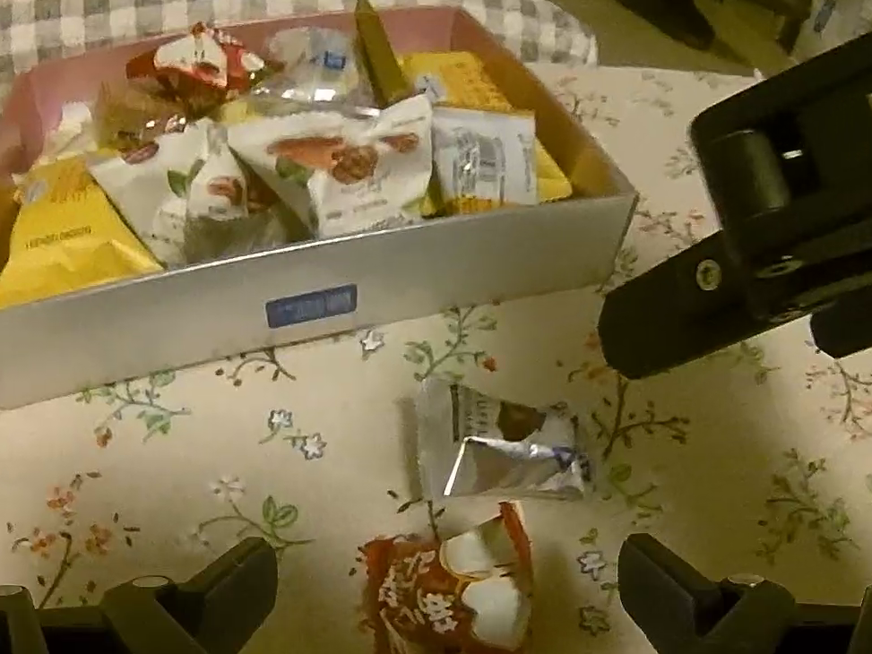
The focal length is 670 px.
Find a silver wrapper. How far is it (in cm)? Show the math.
Position in the image: (480, 444)
Endpoints: (419, 439), (579, 438)
Apparent span = sqrt((579 - 419)**2 + (439 - 438)**2) = 160 px
Actual span ~ 5.0 cm
Distance from the camera = focal length * actual span / apparent span = 670 * 5.0 / 160 = 20.9 cm
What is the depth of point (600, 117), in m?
0.37
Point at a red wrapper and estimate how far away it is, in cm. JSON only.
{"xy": [455, 598], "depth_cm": 15.3}
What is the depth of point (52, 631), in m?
0.08
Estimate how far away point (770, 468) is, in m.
0.23
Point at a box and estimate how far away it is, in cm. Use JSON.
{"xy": [52, 347], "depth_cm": 19.5}
